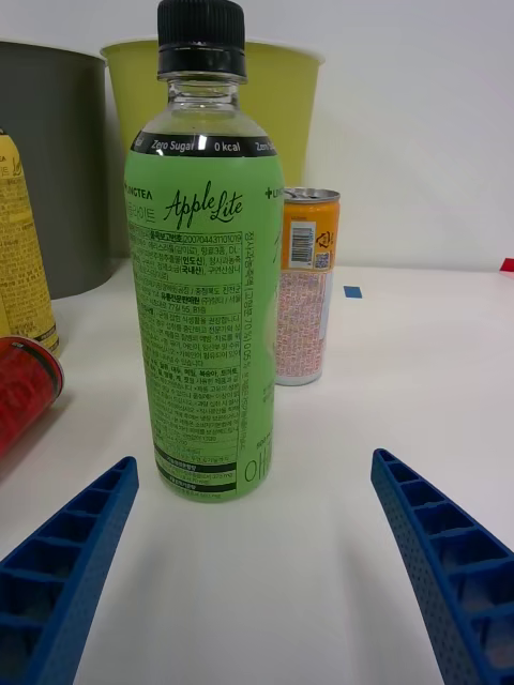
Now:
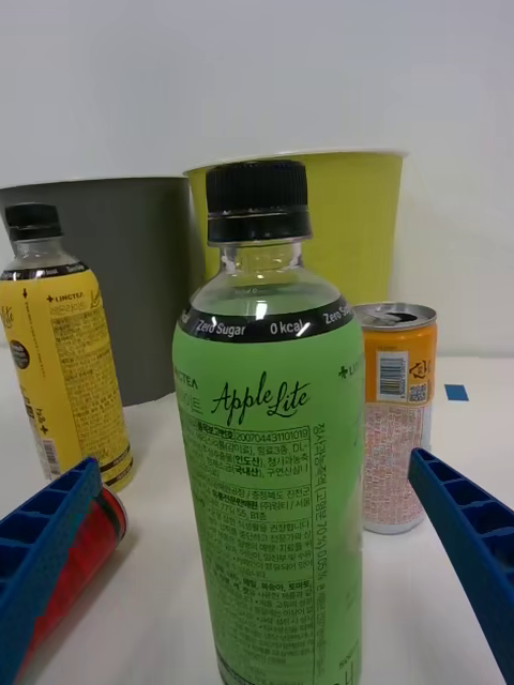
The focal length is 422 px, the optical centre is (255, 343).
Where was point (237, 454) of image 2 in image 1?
[184, 255]
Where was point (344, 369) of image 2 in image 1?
[269, 190]
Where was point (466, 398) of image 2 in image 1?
[360, 296]
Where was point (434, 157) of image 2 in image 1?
[347, 71]
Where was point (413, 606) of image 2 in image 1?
[311, 427]
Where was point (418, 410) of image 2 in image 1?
[321, 276]
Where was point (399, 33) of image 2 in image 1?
out of view
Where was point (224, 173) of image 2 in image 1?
[177, 5]
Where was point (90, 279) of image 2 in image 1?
[11, 146]
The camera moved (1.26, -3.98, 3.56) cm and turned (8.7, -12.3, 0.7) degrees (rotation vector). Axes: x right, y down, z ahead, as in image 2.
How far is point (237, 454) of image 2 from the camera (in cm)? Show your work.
Match in image 1: (184, 255)
Lens distortion: small
Corrected for the turn = (184, 255) rotated by (-8.7, 12.3, -0.7) degrees = (275, 322)
Disparity in y = 322 - 454 = -132 px
Pixels from centre = 322 - 343 = -21 px
Depth = (focal length * move down - pixels from centre * move ahead) / disparity = (422 * (-3.98) - (-21) * 3.56) / (-132) = (-1679.56 - (-74.76)) / (-132) = -1604.8 / (-132) = 12.2 cm
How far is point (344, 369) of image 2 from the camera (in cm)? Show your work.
Match in image 1: (269, 190)
Lens distortion: small
Corrected for the turn = (269, 190) rotated by (-8.7, 12.3, -0.7) degrees = (358, 255)
Disparity in y = 255 - 369 = -114 px
Pixels from centre = 255 - 343 = -88 px
Depth = (focal length * move down - pixels from centre * move ahead) / disparity = (422 * (-3.98) - (-88) * 3.56) / (-114) = (-1679.56 - (-313.28)) / (-114) = -1366.28 / (-114) = 12.0 cm
